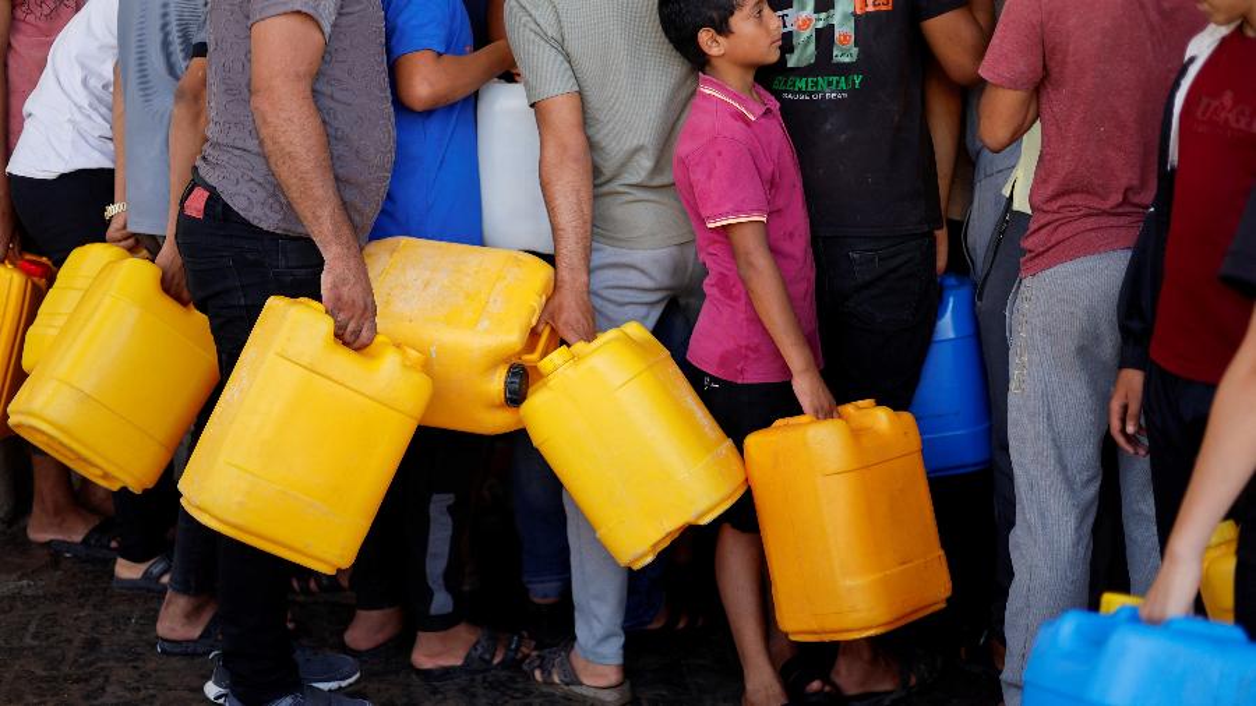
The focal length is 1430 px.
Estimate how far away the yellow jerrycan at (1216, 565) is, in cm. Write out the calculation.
Opposite edges: (1225, 520), (1219, 621)
True span ≈ 15.6 cm
Span in the image = sqrt((1225 - 1219)^2 + (621 - 520)^2) = 101 px
Distance from the camera = focal length * true span / span in the image = 1430 * 15.6 / 101 = 220.9 cm
